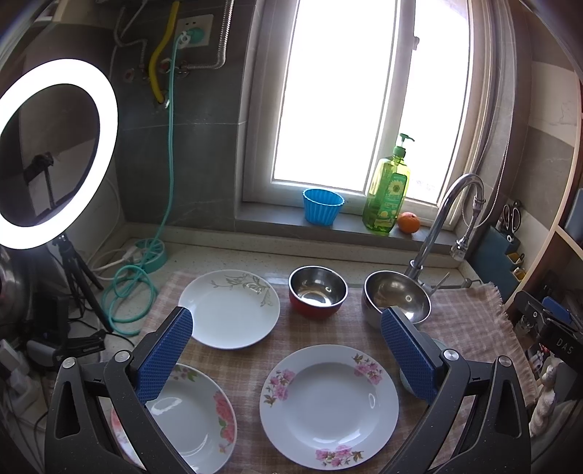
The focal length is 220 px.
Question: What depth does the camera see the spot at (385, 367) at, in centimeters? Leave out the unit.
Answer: 31.9

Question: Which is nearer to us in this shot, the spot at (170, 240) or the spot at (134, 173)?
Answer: spot at (134, 173)

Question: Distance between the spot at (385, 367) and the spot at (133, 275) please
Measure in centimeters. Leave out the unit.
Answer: 57.7

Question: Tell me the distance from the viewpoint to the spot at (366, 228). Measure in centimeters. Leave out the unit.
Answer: 60.9

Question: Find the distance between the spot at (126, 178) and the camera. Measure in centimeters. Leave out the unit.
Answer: 47.8

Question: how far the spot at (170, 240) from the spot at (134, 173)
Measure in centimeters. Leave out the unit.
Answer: 21.8

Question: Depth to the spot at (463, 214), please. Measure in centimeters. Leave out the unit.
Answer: 64.3

